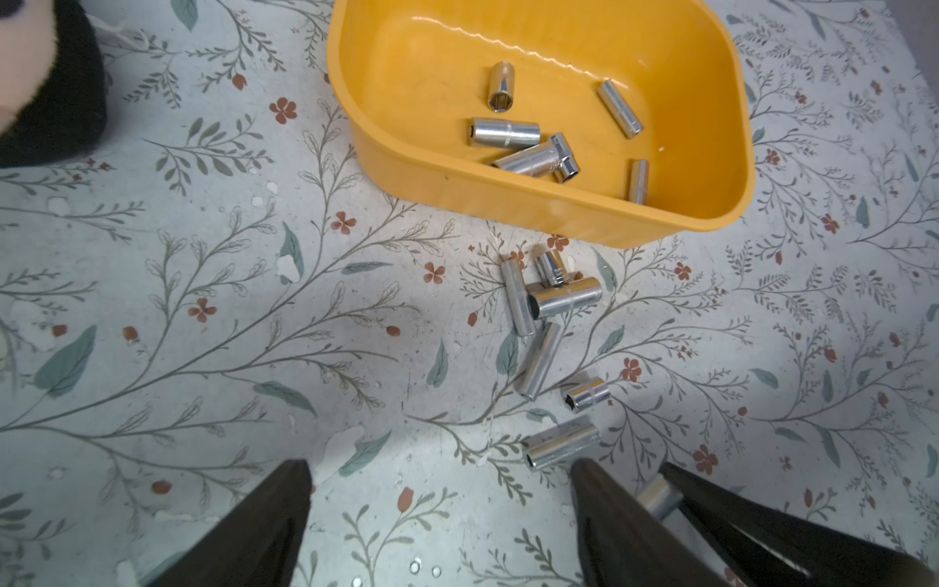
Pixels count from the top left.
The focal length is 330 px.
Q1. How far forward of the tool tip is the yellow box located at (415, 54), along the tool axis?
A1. It's 21.7cm.

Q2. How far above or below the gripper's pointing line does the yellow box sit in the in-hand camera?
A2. Go 12.3cm up.

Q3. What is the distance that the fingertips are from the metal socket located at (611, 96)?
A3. 27.6cm away.

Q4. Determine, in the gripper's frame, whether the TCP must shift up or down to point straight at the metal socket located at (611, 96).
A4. Shift up.

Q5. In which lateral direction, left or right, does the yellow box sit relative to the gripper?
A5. It's left for the yellow box.

